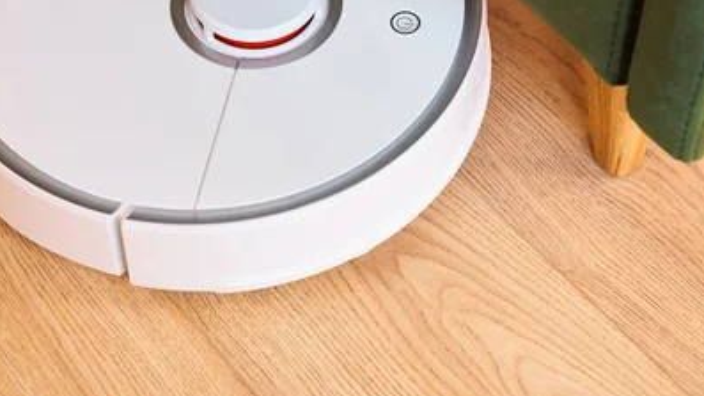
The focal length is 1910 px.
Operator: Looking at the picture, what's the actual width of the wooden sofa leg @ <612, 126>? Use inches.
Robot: approx. 1.1 inches
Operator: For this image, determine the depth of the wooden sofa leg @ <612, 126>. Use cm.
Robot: approx. 121.5 centimetres
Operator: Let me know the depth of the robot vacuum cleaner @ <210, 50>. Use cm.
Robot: approx. 120.5 centimetres
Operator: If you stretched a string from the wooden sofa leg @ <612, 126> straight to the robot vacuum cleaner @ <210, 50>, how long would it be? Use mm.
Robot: approx. 260 millimetres
